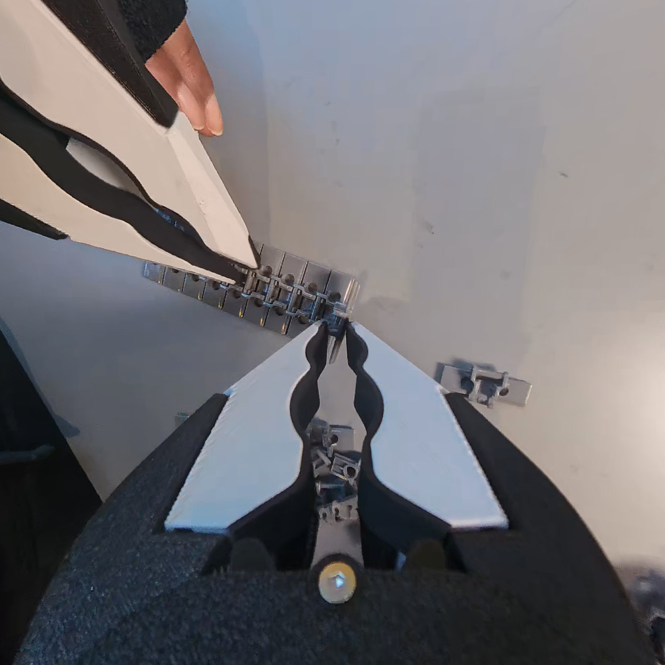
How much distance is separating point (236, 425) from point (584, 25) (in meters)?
0.183

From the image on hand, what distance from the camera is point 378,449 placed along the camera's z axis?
0.076 meters

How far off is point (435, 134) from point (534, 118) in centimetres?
3.7

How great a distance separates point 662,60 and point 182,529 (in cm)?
20.7

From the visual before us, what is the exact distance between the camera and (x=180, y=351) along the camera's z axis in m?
0.192

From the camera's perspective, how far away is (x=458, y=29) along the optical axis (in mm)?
143

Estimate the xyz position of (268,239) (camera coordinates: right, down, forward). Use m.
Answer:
(-0.031, -0.044, 0.172)

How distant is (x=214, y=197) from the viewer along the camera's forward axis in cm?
13.2

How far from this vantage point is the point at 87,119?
106 mm

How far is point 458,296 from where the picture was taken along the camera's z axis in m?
0.153

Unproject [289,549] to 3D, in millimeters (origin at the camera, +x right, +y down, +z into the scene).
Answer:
(-23, 120, 180)

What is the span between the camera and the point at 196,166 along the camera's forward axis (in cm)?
12.2

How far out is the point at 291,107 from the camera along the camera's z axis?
0.533 feet

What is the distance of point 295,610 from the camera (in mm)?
45

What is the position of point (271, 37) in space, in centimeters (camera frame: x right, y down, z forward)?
(-2.6, -12.6, 16.1)

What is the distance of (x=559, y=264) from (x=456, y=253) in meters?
0.041

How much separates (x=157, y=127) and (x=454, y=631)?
5.48 inches

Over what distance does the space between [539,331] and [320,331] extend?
0.315ft
